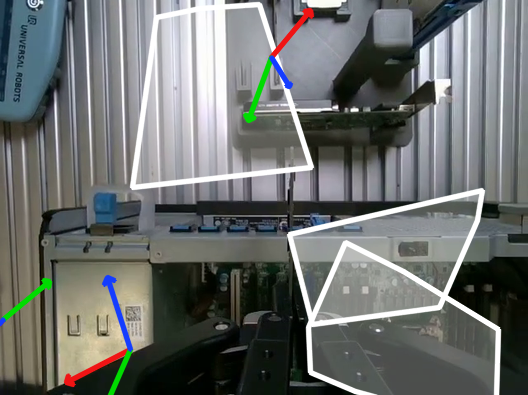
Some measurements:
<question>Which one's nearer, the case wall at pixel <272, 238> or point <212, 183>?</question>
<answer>The case wall at pixel <272, 238> is nearer.</answer>
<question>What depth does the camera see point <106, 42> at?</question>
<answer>37.5 centimetres, roughly.</answer>
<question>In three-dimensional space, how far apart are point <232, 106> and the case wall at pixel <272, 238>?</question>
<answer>Looks like 21.7 centimetres.</answer>
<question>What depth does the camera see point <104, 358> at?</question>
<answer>About 21.7 centimetres from the camera.</answer>
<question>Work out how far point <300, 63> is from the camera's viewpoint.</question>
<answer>About 36.7 centimetres.</answer>
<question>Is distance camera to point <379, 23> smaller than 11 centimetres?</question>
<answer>No.</answer>
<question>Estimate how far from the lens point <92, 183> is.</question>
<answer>37.7 centimetres from the camera.</answer>
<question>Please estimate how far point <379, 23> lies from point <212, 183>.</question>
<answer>Estimated: 23.3 centimetres.</answer>
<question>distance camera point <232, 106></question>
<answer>About 37.5 centimetres.</answer>
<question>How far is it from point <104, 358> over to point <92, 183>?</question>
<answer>Around 22.4 centimetres.</answer>
